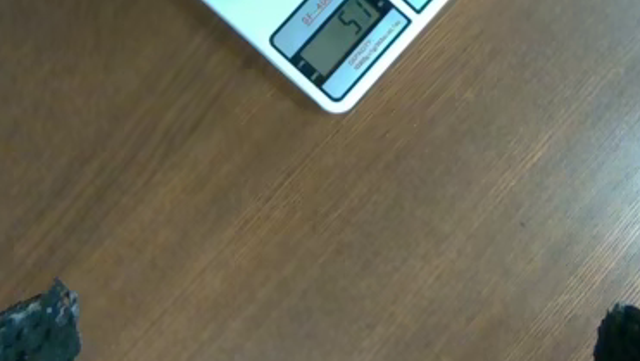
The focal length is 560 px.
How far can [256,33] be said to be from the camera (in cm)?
32.5

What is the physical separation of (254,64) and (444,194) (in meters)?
0.141

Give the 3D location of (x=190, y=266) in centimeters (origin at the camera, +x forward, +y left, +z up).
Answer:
(34.3, 7.7, -5.1)

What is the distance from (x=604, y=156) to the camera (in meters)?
0.337

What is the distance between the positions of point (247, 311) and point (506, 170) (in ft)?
0.581

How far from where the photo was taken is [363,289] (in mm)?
339

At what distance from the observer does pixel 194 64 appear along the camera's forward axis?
34.8 cm

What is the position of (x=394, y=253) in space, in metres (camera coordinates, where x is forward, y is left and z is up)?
(0.339, -0.045, -0.043)

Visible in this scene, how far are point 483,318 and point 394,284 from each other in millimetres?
57

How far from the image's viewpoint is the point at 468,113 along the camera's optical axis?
0.341 metres

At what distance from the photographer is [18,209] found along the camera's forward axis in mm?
348

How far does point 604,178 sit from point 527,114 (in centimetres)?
6.1

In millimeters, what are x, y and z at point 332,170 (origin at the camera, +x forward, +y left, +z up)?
(342, -8, 7)

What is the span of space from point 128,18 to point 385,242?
0.212m

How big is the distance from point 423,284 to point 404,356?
0.043m

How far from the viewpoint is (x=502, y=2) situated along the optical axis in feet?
1.124

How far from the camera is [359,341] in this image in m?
0.338

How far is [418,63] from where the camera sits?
343 mm
